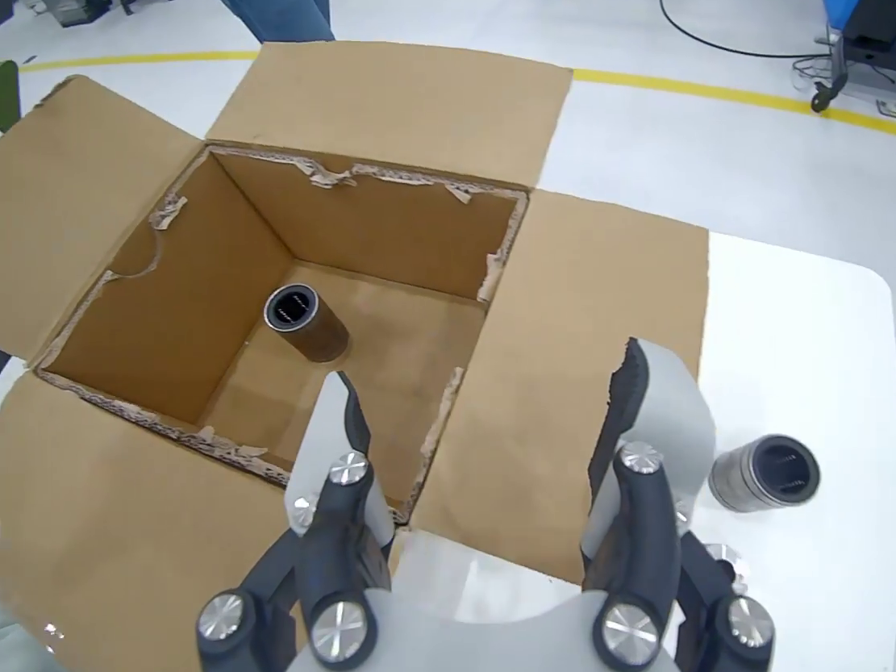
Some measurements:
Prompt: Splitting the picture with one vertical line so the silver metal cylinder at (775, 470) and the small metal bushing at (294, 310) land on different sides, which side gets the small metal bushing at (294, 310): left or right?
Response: left

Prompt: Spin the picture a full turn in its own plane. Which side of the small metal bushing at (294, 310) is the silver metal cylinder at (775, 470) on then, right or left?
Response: right

